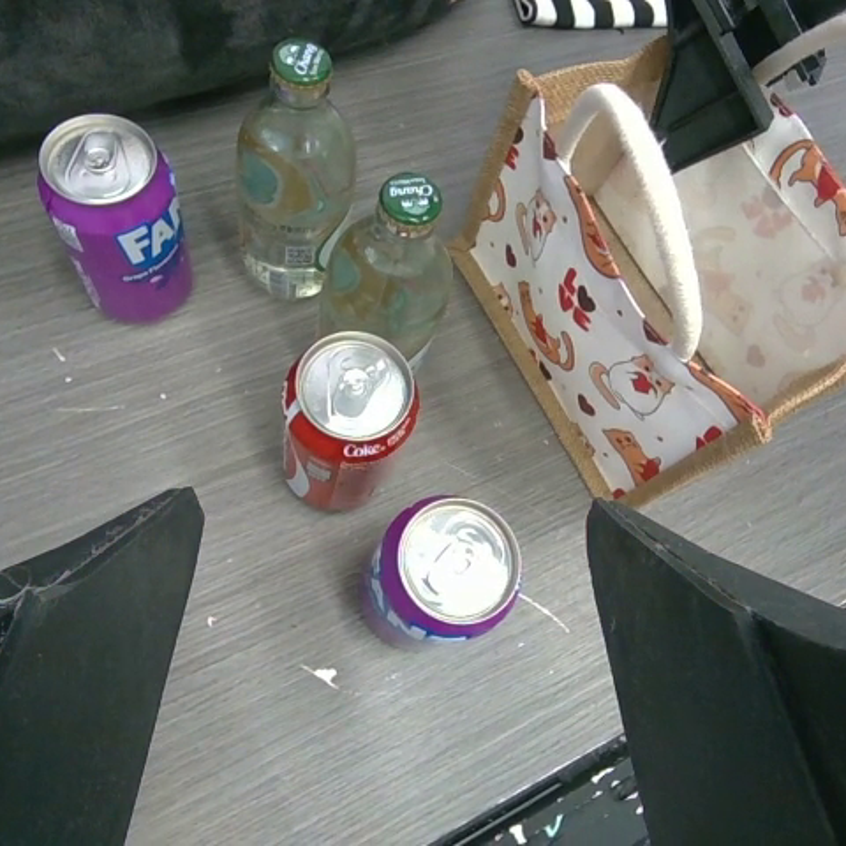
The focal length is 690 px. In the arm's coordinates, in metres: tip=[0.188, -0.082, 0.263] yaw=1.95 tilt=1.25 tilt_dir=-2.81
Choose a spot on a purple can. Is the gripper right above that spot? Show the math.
Purple can: pixel (106, 184)
Where the gripper would land: (327, 618)
Offset right in the picture ≈ -0.121 m
Offset up in the picture ≈ 0.188 m
Picture right, in the arm's axes = (cos(yaw), sin(yaw)) = (cos(1.95), sin(1.95)) = (-0.370, 0.929)
Picture up, in the arm's axes = (-sin(yaw), cos(yaw)) = (-0.929, -0.370)
Move = offset right × picture right + offset up × picture up = -0.121 × (-0.370, 0.929) + 0.188 × (-0.929, -0.370) = (-0.130, -0.182) m
New position = tip + move = (0.188, -0.082) + (-0.130, -0.182) = (0.058, -0.264) m
Length of the move = √((-0.130)² + (-0.182)²) = 0.224 m
Lined up (within 0.02 m)? 0.224 ≥ 0.02, so no
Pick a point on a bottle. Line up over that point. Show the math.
Bottle: pixel (293, 140)
Where the gripper would land: (327, 618)
Offset right in the picture ≈ -0.033 m
Offset up in the picture ≈ 0.207 m
Picture right, in the arm's axes = (cos(yaw), sin(yaw)) = (cos(1.95), sin(1.95)) = (-0.370, 0.929)
Picture up, in the arm's axes = (-sin(yaw), cos(yaw)) = (-0.929, -0.370)
Move = offset right × picture right + offset up × picture up = -0.033 × (-0.370, 0.929) + 0.207 × (-0.929, -0.370) = (-0.180, -0.107) m
New position = tip + move = (0.188, -0.082) + (-0.180, -0.107) = (0.008, -0.189) m
Length of the move = √((-0.180)² + (-0.107)²) = 0.209 m
Lined up before the move (within 0.02 m)? 0.209 ≥ 0.02, so no
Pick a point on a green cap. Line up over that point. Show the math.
Green cap: pixel (302, 62)
Where the gripper would land: (327, 618)
Offset right in the picture ≈ -0.030 m
Offset up in the picture ≈ 0.221 m
Picture right, in the arm's axes = (cos(yaw), sin(yaw)) = (cos(1.95), sin(1.95)) = (-0.370, 0.929)
Picture up, in the arm's axes = (-sin(yaw), cos(yaw)) = (-0.929, -0.370)
Move = offset right × picture right + offset up × picture up = -0.030 × (-0.370, 0.929) + 0.221 × (-0.929, -0.370) = (-0.194, -0.110) m
New position = tip + move = (0.188, -0.082) + (-0.194, -0.110) = (-0.006, -0.192) m
Length of the move = √((-0.194)² + (-0.110)²) = 0.223 m
Lined up before the move (within 0.02 m)? 0.223 ≥ 0.02, so no
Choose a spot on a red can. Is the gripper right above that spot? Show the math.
Red can: pixel (349, 388)
Where the gripper would land: (327, 618)
Offset right in the picture ≈ 0.000 m
Offset up in the picture ≈ 0.089 m
Picture right, in the arm's axes = (cos(yaw), sin(yaw)) = (cos(1.95), sin(1.95)) = (-0.370, 0.929)
Picture up, in the arm's axes = (-sin(yaw), cos(yaw)) = (-0.929, -0.370)
Move = offset right × picture right + offset up × picture up = 0.000 × (-0.370, 0.929) + 0.089 × (-0.929, -0.370) = (-0.083, -0.033) m
New position = tip + move = (0.188, -0.082) + (-0.083, -0.033) = (0.105, -0.115) m
Length of the move = √((-0.083)² + (-0.033)²) = 0.089 m
Lined up (within 0.02 m)? 0.089 ≥ 0.02, so no
